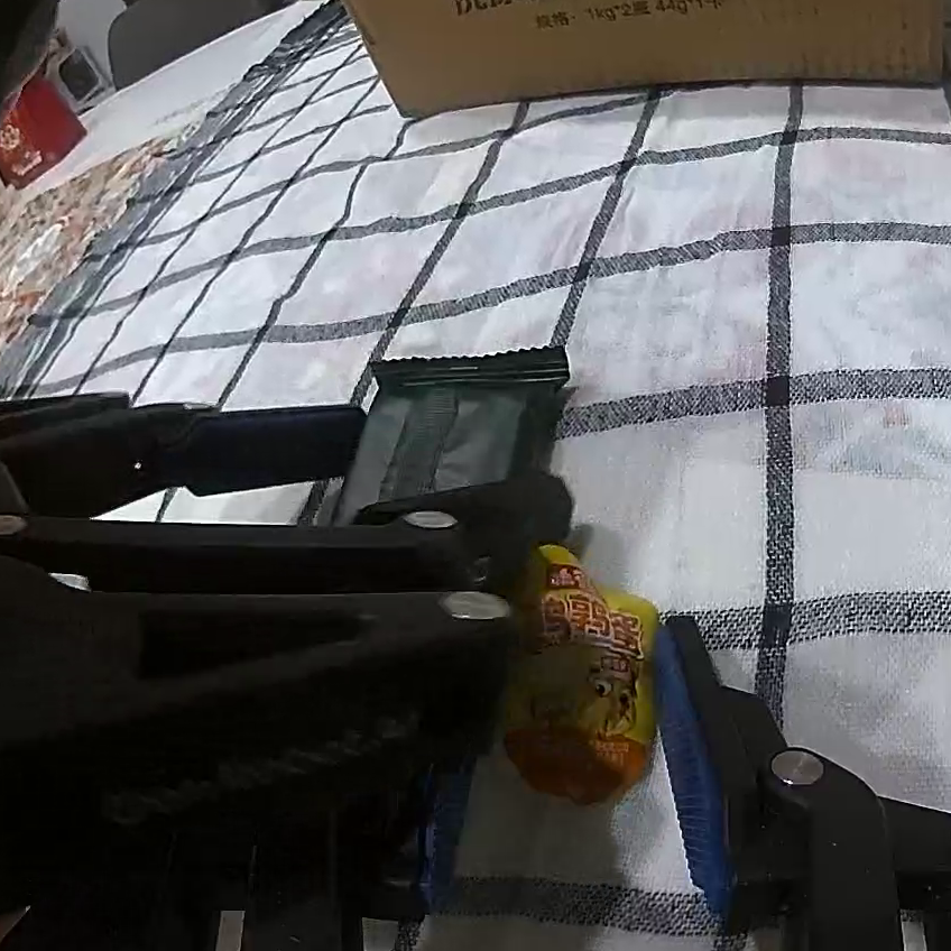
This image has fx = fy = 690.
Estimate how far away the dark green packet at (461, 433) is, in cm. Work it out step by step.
True span ≈ 4.8 cm
Edges: (359, 442), (556, 426)
Span in the image = √((556 − 359)² + (442 − 426)²) = 198 px
Depth = focal length × true span ÷ span in the image = 690 × 4.8 ÷ 198 = 16.7 cm
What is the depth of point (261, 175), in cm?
32.0
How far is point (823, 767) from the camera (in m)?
0.078
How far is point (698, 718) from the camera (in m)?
0.091
